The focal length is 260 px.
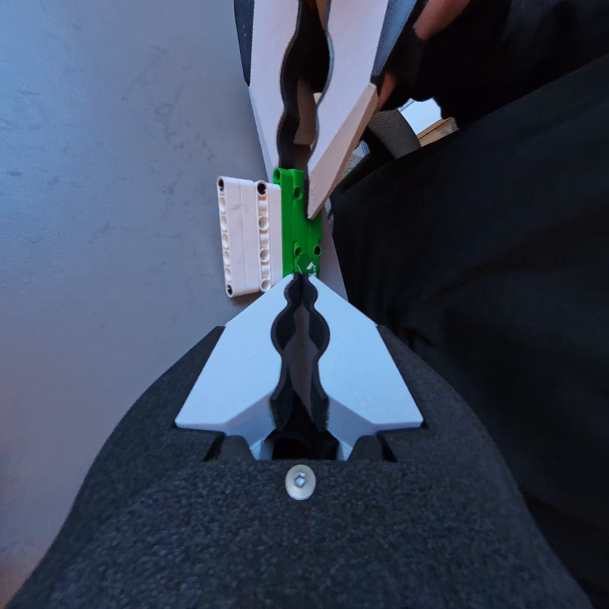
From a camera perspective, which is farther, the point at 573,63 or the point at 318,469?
the point at 573,63

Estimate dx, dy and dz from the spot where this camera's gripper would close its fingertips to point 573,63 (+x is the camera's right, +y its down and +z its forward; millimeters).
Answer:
(242, -203, 78)

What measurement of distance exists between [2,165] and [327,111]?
126 millimetres

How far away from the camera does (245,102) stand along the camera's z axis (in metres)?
0.160

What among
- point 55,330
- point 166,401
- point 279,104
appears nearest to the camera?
point 166,401

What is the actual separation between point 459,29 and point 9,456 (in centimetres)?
35.3

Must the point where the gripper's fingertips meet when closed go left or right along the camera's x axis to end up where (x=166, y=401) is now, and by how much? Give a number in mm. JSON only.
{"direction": "left", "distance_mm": 37}

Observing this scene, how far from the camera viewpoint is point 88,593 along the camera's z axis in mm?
38

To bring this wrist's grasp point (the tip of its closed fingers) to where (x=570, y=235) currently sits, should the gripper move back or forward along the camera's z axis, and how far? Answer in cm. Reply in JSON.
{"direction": "forward", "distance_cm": 2.8}

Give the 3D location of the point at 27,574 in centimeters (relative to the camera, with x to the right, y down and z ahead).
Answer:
(-8.5, 8.2, 7.8)

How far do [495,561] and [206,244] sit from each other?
14.0cm

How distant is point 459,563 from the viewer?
0.040 meters

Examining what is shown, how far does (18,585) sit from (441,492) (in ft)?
0.410

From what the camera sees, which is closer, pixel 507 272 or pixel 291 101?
pixel 291 101

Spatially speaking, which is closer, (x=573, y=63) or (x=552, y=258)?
(x=552, y=258)

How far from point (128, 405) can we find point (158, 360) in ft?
0.063

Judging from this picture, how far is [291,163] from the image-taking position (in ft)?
0.476

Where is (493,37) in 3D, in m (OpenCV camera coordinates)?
(0.159, -0.224, 0.214)

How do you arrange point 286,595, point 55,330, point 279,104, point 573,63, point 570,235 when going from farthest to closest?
point 573,63 > point 570,235 > point 279,104 > point 55,330 > point 286,595

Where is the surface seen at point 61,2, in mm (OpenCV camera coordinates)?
(-99, -124, 105)

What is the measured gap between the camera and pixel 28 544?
0.079 meters

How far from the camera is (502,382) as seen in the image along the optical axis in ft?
0.647

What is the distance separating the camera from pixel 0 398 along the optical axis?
80 millimetres

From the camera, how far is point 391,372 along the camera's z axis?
3.08 inches

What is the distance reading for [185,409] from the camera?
67 millimetres

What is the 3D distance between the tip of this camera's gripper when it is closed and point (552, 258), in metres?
0.183

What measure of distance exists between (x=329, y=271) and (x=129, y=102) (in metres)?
0.139
